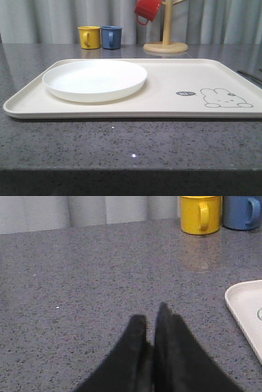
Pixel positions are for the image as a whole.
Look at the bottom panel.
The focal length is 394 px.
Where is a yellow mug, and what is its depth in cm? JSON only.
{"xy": [199, 210], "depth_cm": 63.4}
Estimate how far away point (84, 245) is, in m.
0.65
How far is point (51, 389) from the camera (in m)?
0.35
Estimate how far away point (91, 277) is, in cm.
54.1
